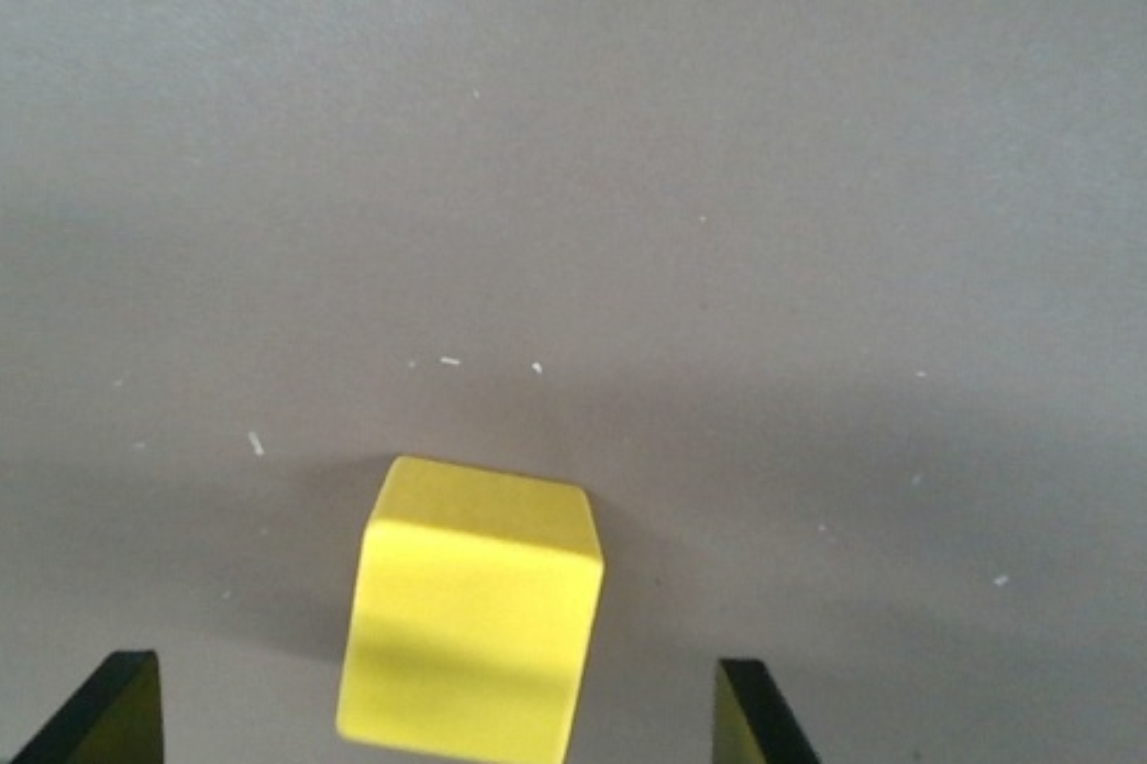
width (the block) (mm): 51
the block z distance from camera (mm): 196
